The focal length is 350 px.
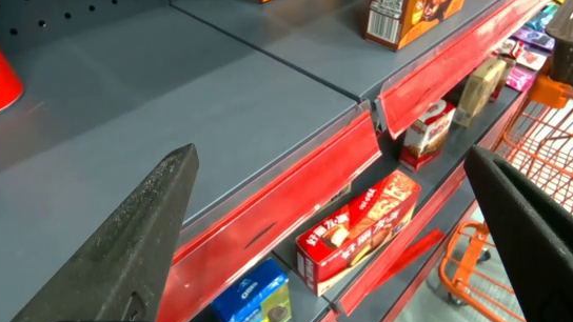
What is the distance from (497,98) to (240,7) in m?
0.798

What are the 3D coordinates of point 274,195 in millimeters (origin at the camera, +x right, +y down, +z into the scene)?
(-7, 22, 221)

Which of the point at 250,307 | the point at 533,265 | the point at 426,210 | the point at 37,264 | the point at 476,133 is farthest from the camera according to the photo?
the point at 476,133

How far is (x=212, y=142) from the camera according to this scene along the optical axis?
0.239 metres

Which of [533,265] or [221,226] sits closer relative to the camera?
[533,265]

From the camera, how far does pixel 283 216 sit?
229 mm

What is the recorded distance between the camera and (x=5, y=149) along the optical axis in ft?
0.800

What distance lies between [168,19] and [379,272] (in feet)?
1.776

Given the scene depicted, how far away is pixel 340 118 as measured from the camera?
253 millimetres

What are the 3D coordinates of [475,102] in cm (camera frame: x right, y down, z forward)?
(44.6, -13.8, 80.9)

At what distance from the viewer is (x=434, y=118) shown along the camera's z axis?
2.294 ft

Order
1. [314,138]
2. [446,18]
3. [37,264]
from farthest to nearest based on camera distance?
[446,18], [314,138], [37,264]

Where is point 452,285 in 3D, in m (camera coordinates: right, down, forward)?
(0.476, 0.358, 0.968)

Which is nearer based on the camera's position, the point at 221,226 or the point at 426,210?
the point at 221,226

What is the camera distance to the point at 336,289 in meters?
0.592

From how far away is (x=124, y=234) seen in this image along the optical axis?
0.281 feet

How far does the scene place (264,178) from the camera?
21.6cm

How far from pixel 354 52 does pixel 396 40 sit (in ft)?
0.125

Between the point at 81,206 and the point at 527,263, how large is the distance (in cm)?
21.6

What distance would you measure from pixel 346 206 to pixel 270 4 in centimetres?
33.7

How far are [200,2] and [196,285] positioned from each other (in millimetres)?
321

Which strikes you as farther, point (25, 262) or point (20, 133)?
point (20, 133)

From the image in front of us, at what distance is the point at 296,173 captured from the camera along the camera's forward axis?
0.752 ft
